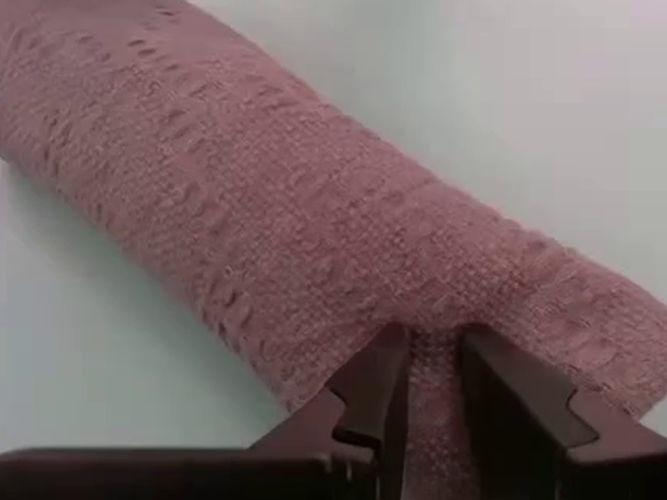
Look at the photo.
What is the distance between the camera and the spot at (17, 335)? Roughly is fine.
By my estimate, the spot at (17, 335) is 17 centimeters from the camera.
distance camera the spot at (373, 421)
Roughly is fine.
The spot at (373, 421) is at a depth of 6 centimeters.
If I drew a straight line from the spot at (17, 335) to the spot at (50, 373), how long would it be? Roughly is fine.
The segment joining the spot at (17, 335) and the spot at (50, 373) has a length of 2 centimeters.
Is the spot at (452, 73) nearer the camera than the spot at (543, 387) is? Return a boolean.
false
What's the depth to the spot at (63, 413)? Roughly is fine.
The spot at (63, 413) lies at roughly 15 centimeters from the camera.
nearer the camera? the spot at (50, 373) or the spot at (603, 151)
Of the spot at (50, 373) and the spot at (603, 151), the shallower in depth is the spot at (50, 373).
